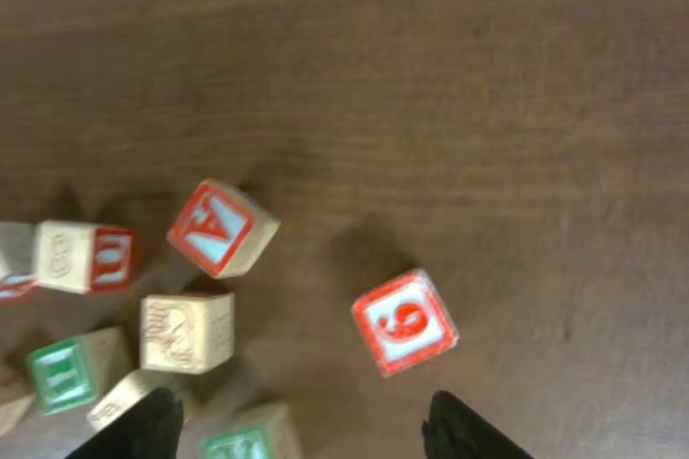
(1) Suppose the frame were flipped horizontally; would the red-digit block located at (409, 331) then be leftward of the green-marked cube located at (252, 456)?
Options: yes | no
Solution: yes
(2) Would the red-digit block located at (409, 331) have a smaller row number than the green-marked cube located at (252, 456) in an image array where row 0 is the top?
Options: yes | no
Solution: yes
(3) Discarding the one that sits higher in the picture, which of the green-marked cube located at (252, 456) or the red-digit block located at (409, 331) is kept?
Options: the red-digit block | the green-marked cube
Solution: the green-marked cube
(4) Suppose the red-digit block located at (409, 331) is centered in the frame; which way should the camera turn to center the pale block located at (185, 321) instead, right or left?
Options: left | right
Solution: left
